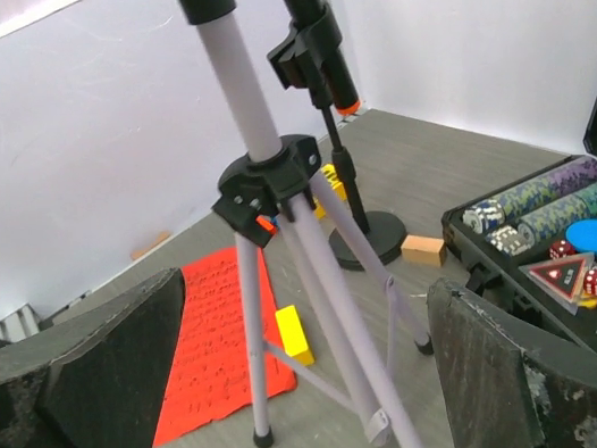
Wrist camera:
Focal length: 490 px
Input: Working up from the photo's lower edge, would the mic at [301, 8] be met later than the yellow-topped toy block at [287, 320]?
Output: yes
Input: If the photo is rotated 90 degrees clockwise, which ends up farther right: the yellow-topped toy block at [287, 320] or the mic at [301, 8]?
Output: the mic
